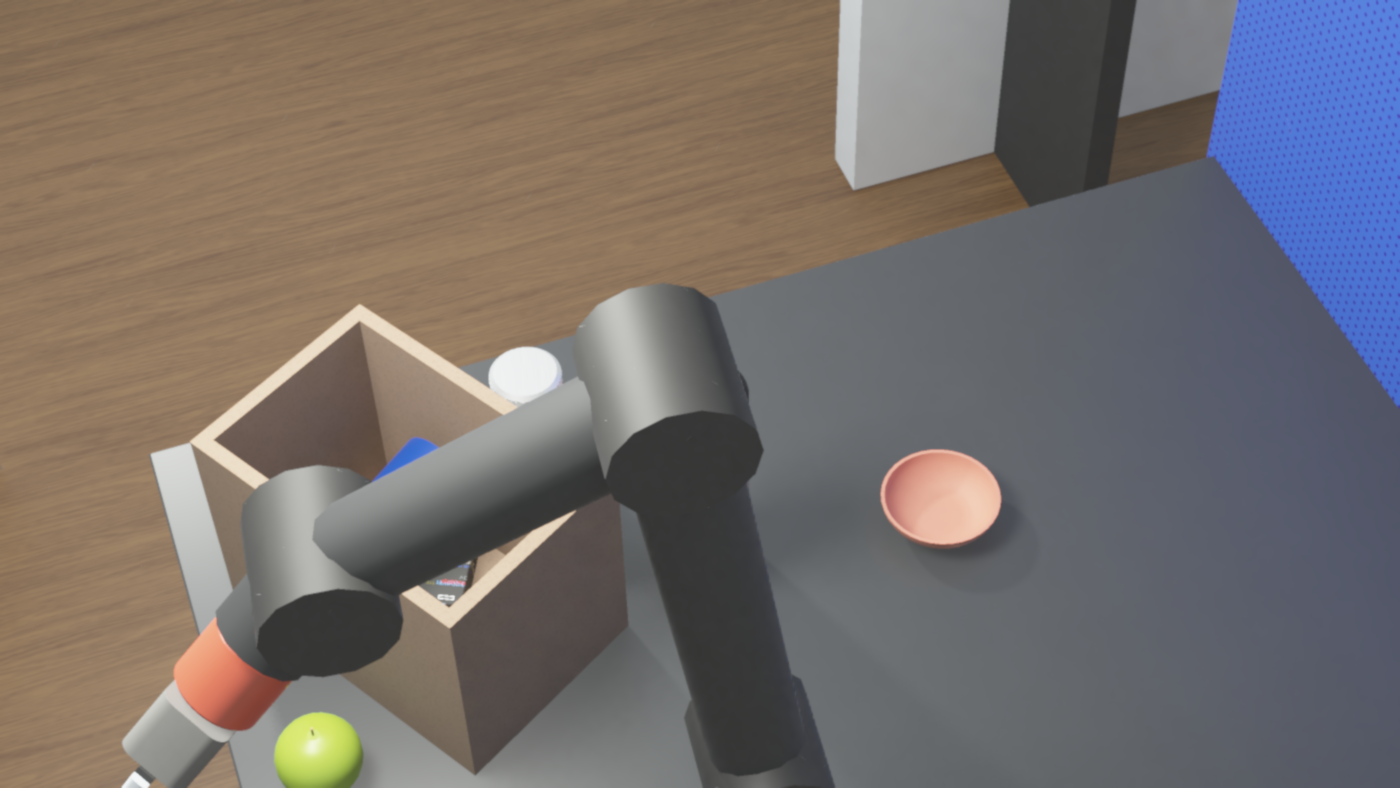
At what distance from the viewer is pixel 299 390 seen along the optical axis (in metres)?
2.039

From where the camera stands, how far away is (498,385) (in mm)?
2136

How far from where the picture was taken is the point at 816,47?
4017 mm

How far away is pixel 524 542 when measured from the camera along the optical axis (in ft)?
6.228

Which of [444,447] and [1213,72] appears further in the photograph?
[1213,72]

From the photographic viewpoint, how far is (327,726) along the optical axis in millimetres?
1970

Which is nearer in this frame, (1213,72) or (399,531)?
(399,531)

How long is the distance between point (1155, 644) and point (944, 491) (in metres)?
0.245

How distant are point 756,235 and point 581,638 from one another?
5.767 ft

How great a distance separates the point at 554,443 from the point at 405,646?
52.4 cm

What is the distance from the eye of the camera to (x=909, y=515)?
218.0 cm

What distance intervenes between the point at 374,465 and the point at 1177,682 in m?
0.755

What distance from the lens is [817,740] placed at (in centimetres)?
179.8

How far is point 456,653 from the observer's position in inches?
73.84

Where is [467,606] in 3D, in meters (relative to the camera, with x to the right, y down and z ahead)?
(-0.183, 0.167, 1.859)

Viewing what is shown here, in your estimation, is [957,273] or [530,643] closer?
[530,643]

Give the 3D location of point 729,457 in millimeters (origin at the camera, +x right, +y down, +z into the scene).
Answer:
(18, 39, 1436)

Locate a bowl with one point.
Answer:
[940, 498]
